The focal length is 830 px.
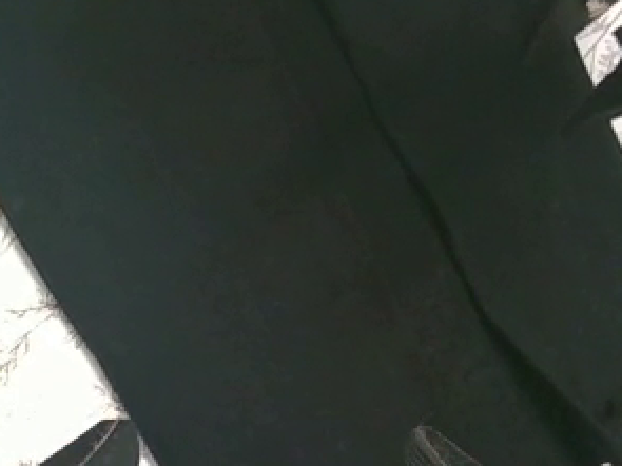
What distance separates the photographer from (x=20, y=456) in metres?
0.259

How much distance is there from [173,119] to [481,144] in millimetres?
138

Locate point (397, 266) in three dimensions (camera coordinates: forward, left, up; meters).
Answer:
(0.338, -0.035, -0.014)

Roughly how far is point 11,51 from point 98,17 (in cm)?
3.2

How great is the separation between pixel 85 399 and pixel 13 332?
3.3 cm

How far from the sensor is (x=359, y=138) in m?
0.332

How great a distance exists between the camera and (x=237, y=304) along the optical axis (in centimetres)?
30.1

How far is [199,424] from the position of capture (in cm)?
28.9

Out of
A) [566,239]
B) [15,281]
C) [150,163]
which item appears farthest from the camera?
[566,239]

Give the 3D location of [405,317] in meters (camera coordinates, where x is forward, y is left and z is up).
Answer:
(0.338, -0.038, -0.035)

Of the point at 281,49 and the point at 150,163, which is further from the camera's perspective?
the point at 281,49

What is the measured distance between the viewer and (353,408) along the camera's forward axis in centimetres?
32.2

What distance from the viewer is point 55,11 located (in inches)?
10.90

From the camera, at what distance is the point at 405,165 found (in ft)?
1.125

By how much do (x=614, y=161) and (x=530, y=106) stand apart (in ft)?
0.185

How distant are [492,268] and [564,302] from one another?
0.045m

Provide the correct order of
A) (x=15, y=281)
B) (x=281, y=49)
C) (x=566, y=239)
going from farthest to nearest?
(x=566, y=239), (x=281, y=49), (x=15, y=281)

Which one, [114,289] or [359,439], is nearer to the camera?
[114,289]

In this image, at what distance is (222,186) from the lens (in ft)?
0.989

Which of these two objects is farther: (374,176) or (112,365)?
(374,176)

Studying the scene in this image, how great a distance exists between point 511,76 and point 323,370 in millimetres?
155

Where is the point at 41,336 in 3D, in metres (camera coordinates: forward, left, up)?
(0.267, 0.089, -0.034)

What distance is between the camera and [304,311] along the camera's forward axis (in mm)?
314
